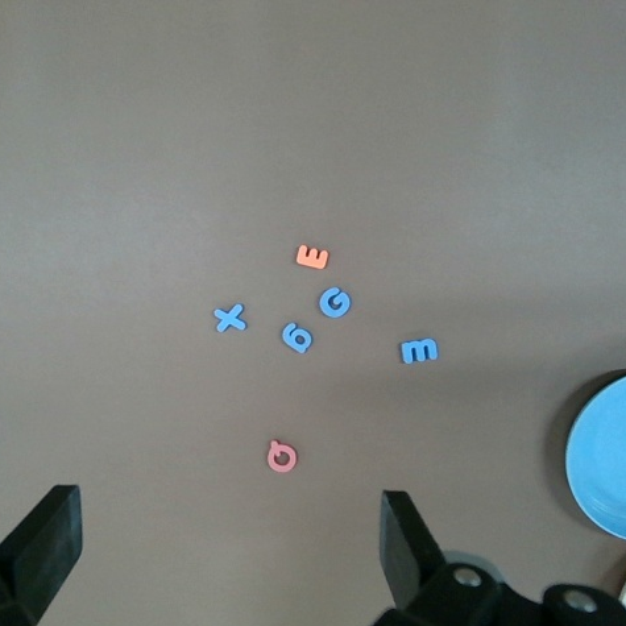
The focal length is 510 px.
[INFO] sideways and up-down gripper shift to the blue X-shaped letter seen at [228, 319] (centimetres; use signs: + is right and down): -3.0, -2.8
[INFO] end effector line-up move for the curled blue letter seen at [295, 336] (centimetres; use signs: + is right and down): +4.6, -0.9
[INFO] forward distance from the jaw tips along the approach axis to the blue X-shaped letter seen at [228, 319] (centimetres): 41.7
